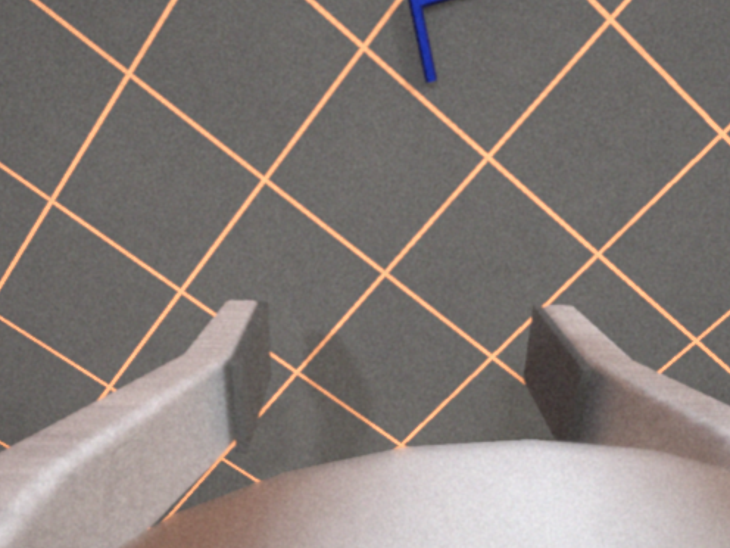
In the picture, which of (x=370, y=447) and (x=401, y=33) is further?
(x=370, y=447)

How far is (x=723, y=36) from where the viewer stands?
145mm

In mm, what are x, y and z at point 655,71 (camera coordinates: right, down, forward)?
(80, -55, 148)

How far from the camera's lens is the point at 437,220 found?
6.45 inches

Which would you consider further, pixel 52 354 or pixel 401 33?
pixel 52 354

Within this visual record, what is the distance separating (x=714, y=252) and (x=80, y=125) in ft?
0.64

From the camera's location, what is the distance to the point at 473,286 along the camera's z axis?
17.1cm

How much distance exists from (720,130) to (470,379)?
4.12 inches

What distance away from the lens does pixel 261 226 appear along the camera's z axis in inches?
6.52

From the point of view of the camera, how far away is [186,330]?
0.586 ft

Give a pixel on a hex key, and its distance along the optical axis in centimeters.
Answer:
[421,28], 14.3 centimeters

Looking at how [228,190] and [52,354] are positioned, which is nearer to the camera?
[228,190]

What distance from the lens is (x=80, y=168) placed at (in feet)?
0.53

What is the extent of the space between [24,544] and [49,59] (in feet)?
0.44

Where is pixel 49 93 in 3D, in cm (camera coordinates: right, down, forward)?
(-9.0, -5.1, 15.3)

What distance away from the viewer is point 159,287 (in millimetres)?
174

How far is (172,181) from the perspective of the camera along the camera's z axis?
16.1 centimetres

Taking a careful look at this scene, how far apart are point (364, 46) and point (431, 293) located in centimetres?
7.6
